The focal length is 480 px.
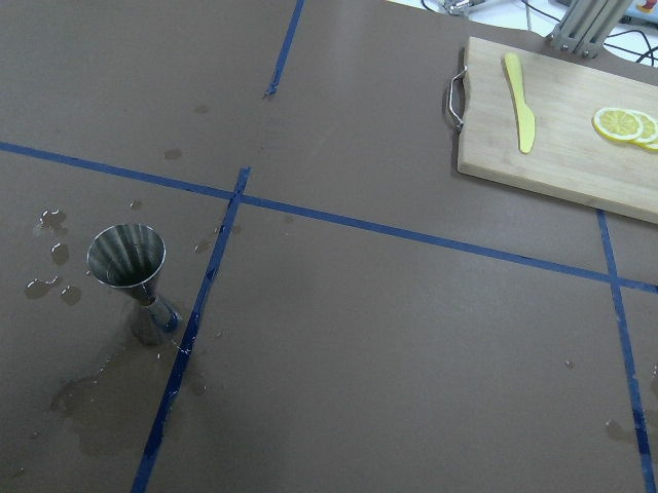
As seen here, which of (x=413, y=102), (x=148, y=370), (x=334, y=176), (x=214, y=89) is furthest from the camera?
(x=413, y=102)

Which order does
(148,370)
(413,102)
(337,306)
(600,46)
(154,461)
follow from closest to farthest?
(154,461)
(148,370)
(337,306)
(413,102)
(600,46)

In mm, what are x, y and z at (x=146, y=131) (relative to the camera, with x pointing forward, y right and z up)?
(509, -195, 125)

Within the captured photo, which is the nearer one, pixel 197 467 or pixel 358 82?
pixel 197 467

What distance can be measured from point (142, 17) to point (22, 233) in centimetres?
32.9

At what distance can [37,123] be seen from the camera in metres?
0.49

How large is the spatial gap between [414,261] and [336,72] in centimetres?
27.8

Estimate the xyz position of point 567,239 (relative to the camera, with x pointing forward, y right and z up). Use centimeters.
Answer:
(51.7, 25.7, 1.0)

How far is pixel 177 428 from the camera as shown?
0.37 m

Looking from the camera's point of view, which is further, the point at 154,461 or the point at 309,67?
the point at 309,67

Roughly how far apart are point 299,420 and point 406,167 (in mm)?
298

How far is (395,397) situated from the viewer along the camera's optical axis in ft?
1.32

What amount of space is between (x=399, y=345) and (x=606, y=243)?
27.5 centimetres

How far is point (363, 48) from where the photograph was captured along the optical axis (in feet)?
2.08

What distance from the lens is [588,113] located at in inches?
23.86

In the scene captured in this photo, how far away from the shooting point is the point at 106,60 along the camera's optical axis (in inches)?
21.86

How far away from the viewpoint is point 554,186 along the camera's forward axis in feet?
1.75

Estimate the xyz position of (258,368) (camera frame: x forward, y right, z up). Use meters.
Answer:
(0.398, -0.059, -0.099)

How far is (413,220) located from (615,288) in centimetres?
21.9

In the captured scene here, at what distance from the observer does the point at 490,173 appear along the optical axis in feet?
1.75

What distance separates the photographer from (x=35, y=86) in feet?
1.70

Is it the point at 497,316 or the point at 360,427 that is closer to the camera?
the point at 360,427

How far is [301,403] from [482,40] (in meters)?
0.54
